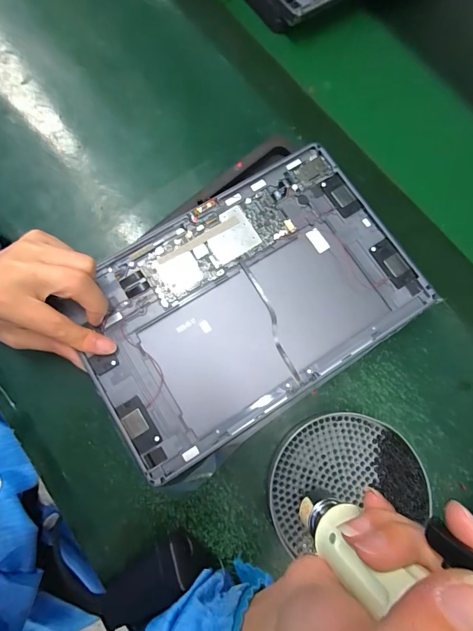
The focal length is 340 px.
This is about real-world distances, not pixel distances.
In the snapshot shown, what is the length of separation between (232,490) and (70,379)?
15.8 centimetres

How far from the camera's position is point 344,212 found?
0.922 ft

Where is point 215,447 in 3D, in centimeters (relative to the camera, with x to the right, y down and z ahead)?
(-1.5, 9.4, 23.8)

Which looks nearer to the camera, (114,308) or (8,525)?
(114,308)

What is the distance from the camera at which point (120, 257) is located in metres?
0.27

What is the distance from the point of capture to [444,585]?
0.344ft

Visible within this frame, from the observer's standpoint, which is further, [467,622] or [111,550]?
[111,550]

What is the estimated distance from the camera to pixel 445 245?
302mm

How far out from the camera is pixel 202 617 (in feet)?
0.60

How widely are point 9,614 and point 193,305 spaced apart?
0.31m

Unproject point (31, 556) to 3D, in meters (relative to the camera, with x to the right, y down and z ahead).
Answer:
(-0.186, 0.218, 0.305)

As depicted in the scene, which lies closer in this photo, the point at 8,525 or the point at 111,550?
the point at 111,550

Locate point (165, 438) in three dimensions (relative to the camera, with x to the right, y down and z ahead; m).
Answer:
(-0.051, 0.089, 0.243)

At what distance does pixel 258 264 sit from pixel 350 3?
31.7cm

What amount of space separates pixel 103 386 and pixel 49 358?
0.07 m

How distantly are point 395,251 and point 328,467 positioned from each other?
17.8 centimetres

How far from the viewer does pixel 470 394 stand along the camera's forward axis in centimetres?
27.6

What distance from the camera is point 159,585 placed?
20.1 cm

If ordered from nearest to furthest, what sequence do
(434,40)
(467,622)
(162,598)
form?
(467,622)
(162,598)
(434,40)

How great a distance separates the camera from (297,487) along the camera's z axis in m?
0.25

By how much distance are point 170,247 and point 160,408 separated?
12.6cm

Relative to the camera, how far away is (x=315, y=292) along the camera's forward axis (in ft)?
0.89

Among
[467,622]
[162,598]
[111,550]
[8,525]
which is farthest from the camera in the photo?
[8,525]
